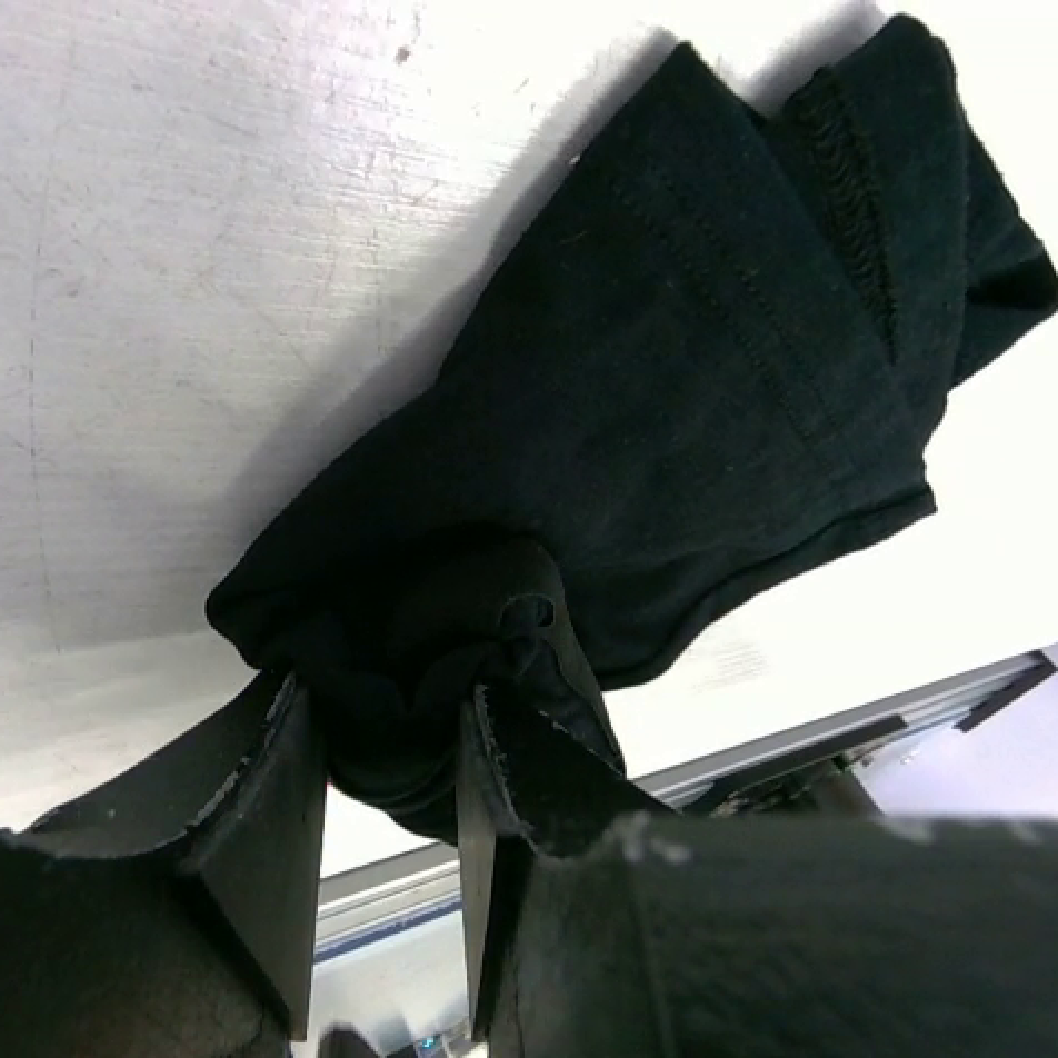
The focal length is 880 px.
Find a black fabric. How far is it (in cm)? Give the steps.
Location: (685, 401)
Endpoints: (364, 797), (957, 96)
Size in the image = √((957 - 364)² + (797 - 96)²) = 918 px
True size ≈ 12.5 cm
Depth = focal length · true size / size in the image = 880 · 12.5 / 918 = 12.0 cm
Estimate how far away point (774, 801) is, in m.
0.544
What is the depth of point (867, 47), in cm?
10.4
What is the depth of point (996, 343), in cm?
14.4
